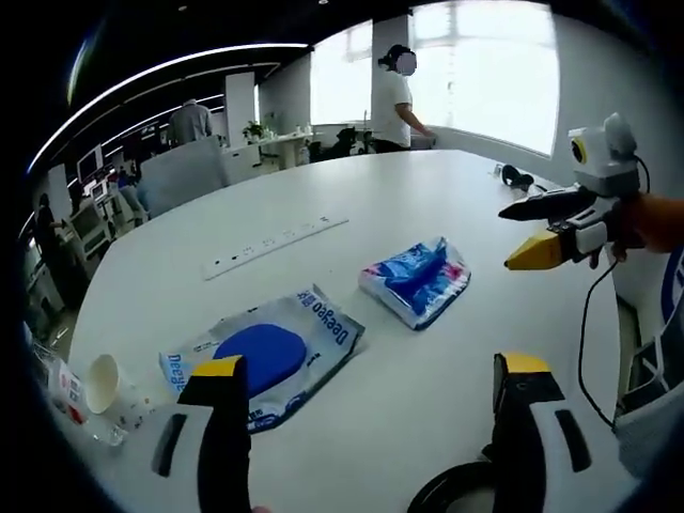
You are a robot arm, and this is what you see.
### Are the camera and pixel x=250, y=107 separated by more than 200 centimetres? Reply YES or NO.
YES.

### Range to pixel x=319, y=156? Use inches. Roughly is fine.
90 inches from the camera.

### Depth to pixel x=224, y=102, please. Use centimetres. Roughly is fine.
346 centimetres, roughly.

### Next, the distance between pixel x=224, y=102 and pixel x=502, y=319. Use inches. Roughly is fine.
About 236 inches, straight-line.

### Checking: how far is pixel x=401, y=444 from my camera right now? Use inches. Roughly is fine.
Depth: 6 inches.

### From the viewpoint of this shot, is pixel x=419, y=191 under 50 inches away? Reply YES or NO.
YES.

